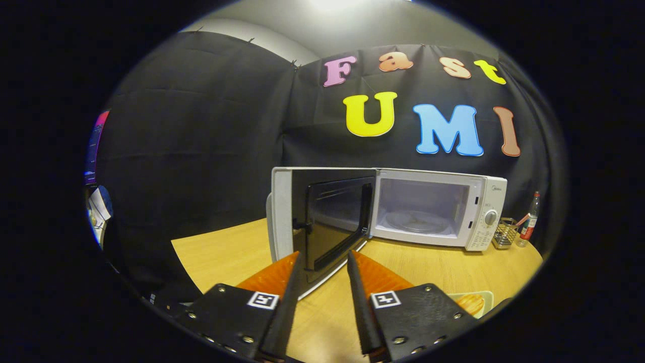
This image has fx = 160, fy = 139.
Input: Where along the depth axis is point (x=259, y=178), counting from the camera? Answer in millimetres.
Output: 938 mm
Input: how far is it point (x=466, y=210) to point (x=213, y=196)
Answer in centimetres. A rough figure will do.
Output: 105 cm
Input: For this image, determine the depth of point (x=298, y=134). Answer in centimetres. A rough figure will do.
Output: 99 cm
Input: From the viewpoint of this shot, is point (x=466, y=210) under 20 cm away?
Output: no
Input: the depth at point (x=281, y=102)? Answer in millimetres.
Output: 960 mm
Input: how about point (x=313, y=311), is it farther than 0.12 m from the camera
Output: yes
